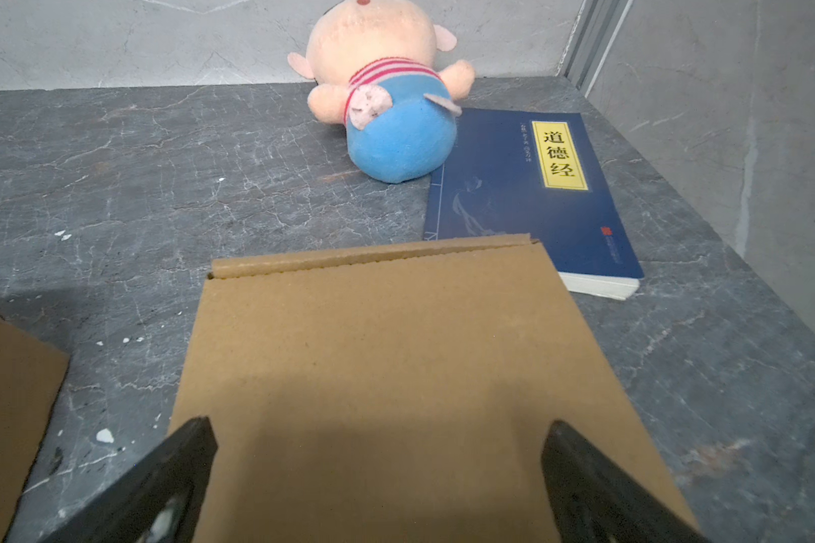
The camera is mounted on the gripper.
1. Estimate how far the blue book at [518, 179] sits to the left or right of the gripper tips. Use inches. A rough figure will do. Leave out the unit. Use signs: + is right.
4
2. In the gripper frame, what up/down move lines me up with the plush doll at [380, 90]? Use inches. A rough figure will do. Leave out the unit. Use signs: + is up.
3
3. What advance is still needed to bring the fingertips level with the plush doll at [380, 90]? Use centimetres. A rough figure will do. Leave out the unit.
18
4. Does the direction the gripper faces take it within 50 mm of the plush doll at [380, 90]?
No
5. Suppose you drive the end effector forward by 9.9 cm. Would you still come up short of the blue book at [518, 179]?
Yes
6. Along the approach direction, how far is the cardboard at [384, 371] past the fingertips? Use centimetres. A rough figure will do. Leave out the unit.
3
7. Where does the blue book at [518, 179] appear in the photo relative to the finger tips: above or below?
Above
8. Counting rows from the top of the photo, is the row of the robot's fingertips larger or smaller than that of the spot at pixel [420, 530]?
Smaller
